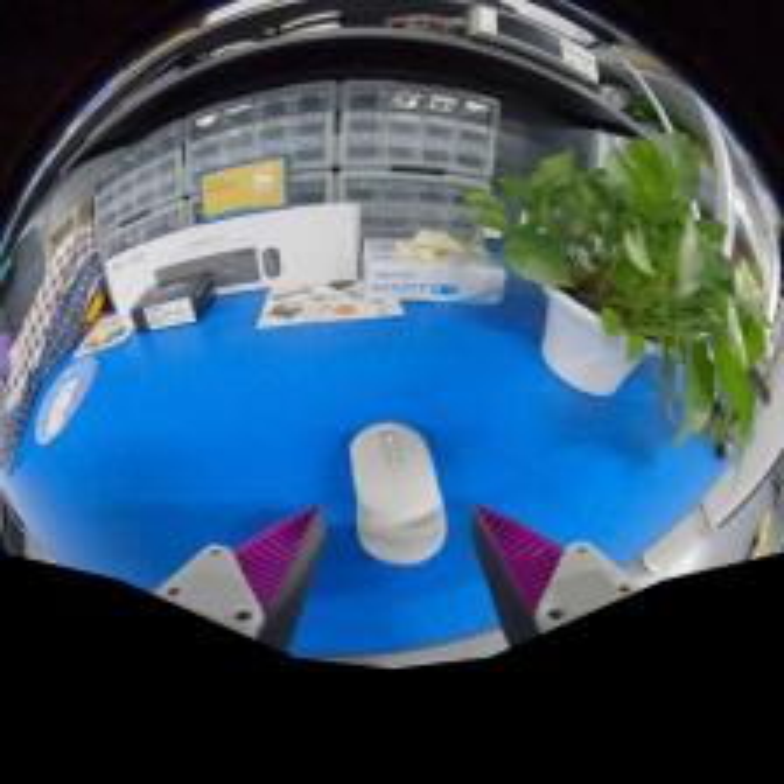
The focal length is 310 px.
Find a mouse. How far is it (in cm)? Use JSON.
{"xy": [400, 519], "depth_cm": 18.2}
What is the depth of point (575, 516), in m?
0.213
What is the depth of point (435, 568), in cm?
18.7
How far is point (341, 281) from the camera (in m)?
0.496
